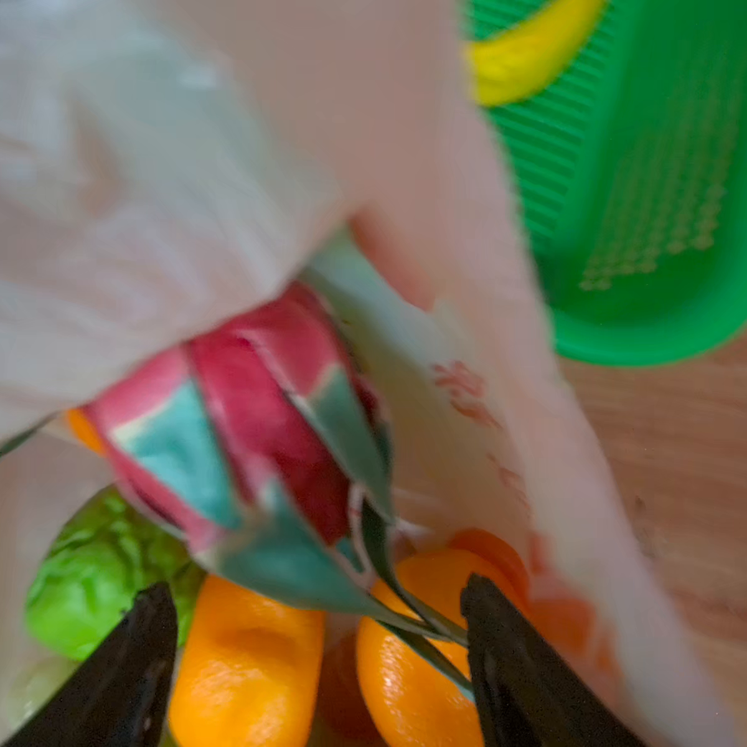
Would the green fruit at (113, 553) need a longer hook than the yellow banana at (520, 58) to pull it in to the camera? No
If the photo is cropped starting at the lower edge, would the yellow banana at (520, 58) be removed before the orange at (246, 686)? No
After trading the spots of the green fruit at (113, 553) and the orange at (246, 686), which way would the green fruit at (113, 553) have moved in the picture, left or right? Right
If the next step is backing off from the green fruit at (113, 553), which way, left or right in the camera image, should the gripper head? Right
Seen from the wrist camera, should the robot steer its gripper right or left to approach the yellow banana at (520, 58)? Right
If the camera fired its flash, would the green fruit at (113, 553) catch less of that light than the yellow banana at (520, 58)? No
